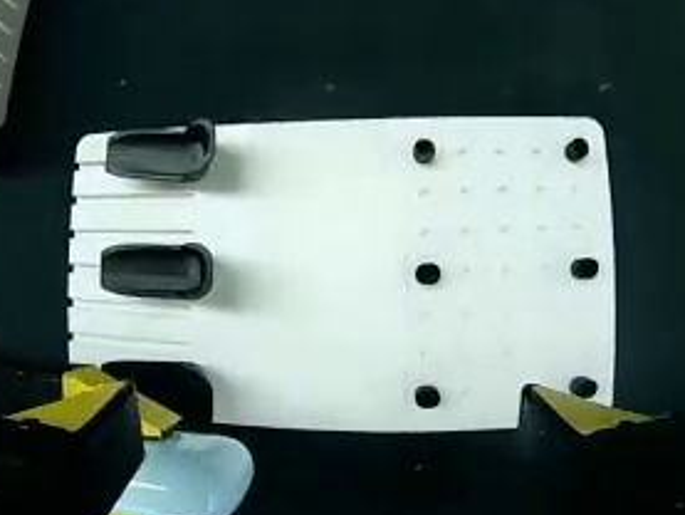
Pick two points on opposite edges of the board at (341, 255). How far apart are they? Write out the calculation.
Actual size ≈ 16.1 cm
Opposite edges: (341, 120), (341, 432)
Size in the image = 432 - 120 = 312 px
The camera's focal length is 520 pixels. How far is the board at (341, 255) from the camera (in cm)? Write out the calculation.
Distance = focal length * actual size / size in the image = 520 * 16.1 / 312 = 26.8 cm
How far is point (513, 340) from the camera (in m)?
0.24
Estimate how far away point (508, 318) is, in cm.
24.4
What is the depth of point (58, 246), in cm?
28.8
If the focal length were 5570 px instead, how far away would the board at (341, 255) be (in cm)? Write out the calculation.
Distance = focal length * actual size / size in the image = 5570 * 16.1 / 312 = 287.4 cm
